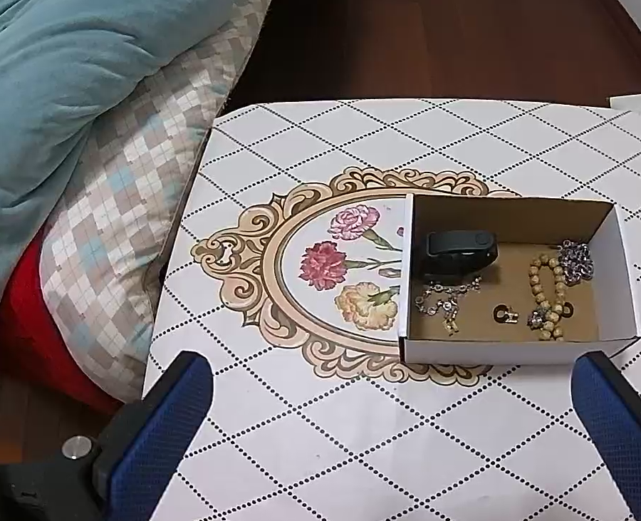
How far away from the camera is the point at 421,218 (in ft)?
1.173

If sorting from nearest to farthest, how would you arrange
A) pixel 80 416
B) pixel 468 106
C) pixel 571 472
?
pixel 571 472, pixel 468 106, pixel 80 416

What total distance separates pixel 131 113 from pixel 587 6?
1638 millimetres

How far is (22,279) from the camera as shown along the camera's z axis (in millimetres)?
391

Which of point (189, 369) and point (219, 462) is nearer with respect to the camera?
point (189, 369)

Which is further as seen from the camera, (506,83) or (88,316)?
(506,83)

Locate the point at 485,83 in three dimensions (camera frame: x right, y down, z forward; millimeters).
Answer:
(456, -499, 1097)

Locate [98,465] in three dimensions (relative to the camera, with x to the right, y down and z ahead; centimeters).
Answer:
(-4.4, 4.0, 7.1)

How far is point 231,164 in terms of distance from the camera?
0.480 meters

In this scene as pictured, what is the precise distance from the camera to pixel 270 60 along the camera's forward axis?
4.189 ft

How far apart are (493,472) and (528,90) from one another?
1100mm

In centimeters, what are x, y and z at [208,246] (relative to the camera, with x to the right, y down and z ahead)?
(-11.5, -1.2, 43.5)

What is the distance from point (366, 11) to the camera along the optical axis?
1338 millimetres

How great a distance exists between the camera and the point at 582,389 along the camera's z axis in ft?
0.314

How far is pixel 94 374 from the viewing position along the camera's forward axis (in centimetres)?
44.3

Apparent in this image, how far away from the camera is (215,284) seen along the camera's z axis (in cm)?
41.4

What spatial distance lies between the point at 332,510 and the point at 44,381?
466 mm

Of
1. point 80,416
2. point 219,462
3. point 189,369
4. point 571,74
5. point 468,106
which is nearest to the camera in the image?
point 189,369

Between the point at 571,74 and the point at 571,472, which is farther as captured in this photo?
the point at 571,74

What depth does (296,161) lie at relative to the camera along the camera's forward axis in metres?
0.467

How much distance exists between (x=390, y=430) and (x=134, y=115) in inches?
18.60

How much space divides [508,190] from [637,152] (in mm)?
185

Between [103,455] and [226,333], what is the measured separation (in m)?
0.319
